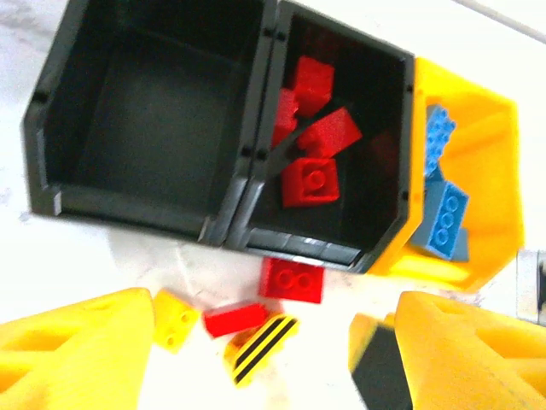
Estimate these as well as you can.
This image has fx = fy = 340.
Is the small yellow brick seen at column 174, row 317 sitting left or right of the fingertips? left
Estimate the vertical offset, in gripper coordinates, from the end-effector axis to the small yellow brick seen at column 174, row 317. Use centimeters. 10.0 cm down
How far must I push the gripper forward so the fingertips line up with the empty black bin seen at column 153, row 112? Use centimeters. about 20.0 cm
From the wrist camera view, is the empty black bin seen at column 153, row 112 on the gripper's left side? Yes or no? yes
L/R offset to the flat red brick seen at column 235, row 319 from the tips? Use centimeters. 2.8 cm left
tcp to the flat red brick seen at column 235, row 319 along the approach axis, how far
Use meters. about 0.093 m
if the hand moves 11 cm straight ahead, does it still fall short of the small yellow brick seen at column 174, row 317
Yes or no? no
